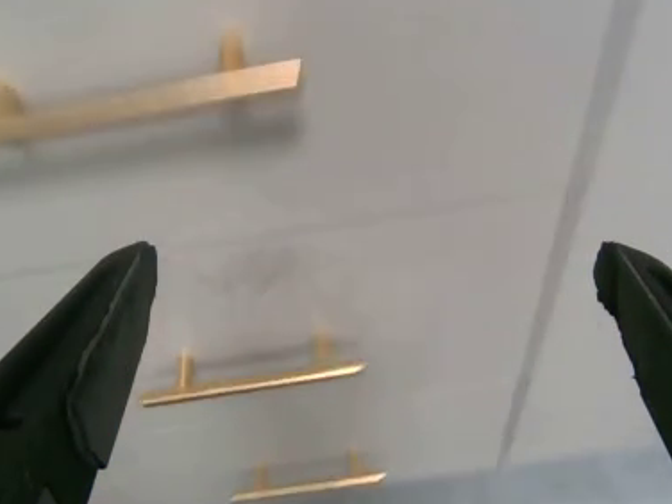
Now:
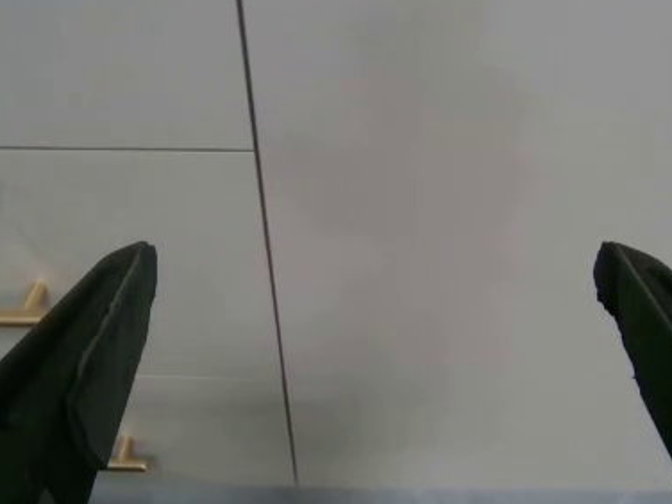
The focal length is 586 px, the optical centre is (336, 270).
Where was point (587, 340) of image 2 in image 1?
out of view
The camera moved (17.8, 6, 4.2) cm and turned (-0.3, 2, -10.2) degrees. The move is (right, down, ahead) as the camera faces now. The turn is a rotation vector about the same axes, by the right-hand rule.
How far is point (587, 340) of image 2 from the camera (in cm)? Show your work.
Same point in image 1: out of view, so can't triangulate
Depth ≈ 39.7 cm
